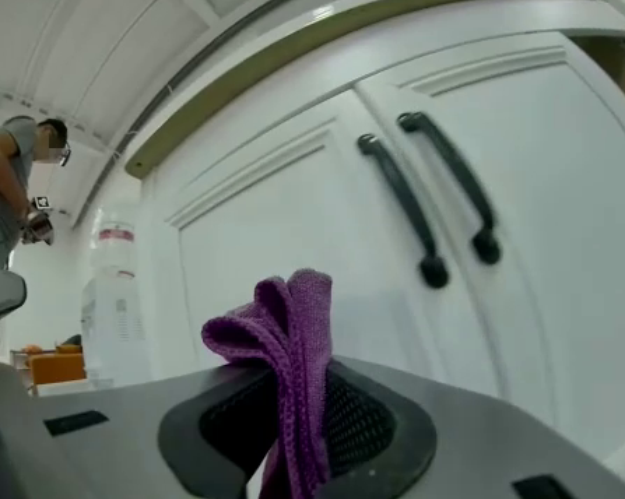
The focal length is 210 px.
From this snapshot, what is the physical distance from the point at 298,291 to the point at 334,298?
53mm

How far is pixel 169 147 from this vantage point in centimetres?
25.6

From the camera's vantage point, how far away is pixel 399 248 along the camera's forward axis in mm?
132

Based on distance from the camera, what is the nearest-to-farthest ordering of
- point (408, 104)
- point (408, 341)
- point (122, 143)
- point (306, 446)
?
point (306, 446) → point (408, 341) → point (408, 104) → point (122, 143)

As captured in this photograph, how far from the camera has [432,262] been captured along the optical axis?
0.114 metres

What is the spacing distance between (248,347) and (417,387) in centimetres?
7.1

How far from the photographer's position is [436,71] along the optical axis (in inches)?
5.44

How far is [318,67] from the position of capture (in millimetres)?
186

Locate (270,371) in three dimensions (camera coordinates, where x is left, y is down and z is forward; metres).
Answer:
(0.018, 0.052, 0.082)

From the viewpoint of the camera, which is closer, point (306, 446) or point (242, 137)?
point (306, 446)

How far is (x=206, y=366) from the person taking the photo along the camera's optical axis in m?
0.176

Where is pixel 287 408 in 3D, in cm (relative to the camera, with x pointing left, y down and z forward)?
(1.0, 6.8, 7.7)

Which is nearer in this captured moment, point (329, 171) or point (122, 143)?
point (329, 171)

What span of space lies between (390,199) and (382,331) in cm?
8.9

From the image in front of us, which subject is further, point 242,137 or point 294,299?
point 242,137

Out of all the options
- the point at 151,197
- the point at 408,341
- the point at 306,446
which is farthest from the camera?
the point at 151,197

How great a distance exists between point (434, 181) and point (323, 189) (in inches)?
3.18

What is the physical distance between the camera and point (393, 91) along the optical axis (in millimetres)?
151

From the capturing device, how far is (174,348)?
19.3 centimetres

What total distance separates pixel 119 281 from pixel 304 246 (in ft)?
3.631

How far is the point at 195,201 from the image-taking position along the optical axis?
0.703 feet

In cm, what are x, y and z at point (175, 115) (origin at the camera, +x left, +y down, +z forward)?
(17.9, -17.7, 22.0)

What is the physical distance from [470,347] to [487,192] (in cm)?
9.9
